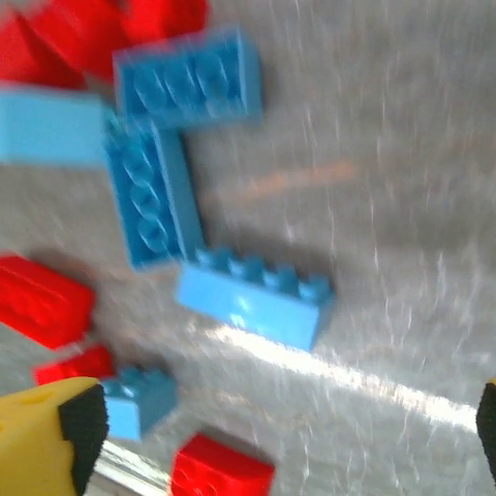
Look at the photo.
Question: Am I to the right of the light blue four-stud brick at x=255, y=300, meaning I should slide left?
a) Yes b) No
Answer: a

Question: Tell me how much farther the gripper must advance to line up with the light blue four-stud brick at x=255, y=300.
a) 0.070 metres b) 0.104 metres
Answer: a

